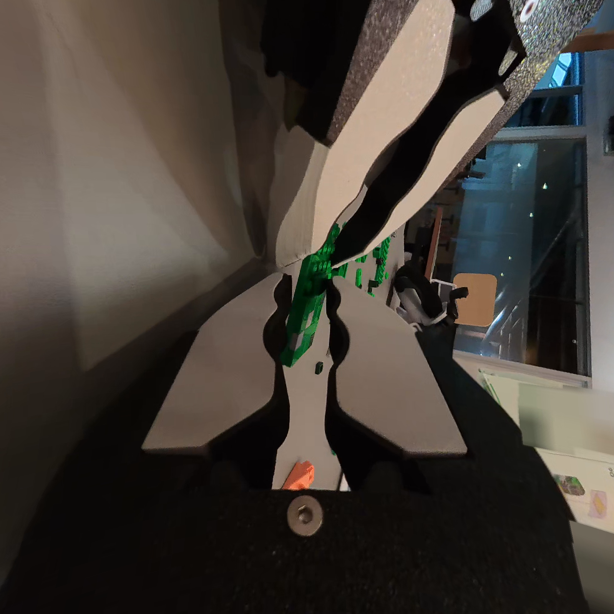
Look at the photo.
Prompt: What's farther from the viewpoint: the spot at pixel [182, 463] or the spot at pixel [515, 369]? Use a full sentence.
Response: Between the spot at pixel [182, 463] and the spot at pixel [515, 369], the object deeper in the scene is the spot at pixel [515, 369].

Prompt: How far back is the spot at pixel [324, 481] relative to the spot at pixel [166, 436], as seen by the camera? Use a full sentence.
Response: The spot at pixel [324, 481] is more remote from the camera than the spot at pixel [166, 436] by 26.0 centimeters.

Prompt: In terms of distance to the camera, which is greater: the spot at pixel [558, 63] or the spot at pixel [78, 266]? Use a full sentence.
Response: Comparing the spot at pixel [78, 266] and the spot at pixel [558, 63], the more distant object is the spot at pixel [558, 63].

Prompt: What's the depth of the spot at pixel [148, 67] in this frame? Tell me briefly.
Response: The spot at pixel [148, 67] sits 7.7 centimeters from the camera.

